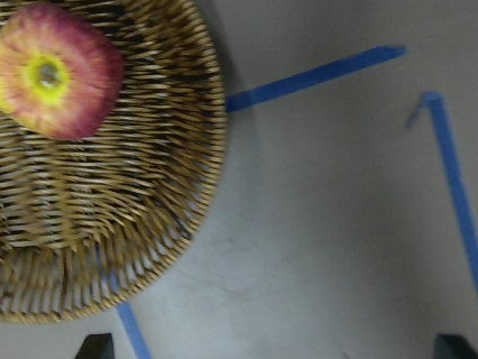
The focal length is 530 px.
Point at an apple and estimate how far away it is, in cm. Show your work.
Position in the image: (53, 71)
Opposite edges: (19, 123), (86, 22)
Size in pixels = sqrt((86 - 19)**2 + (123 - 22)**2) = 121 px
Physical size ~ 6.0 cm
Distance = focal length * physical size / size in pixels = 530 * 6.0 / 121 = 26.3 cm
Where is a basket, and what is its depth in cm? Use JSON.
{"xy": [63, 228], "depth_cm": 34.1}
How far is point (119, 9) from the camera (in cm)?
30.5
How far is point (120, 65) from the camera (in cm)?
27.6
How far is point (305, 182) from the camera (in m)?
0.340
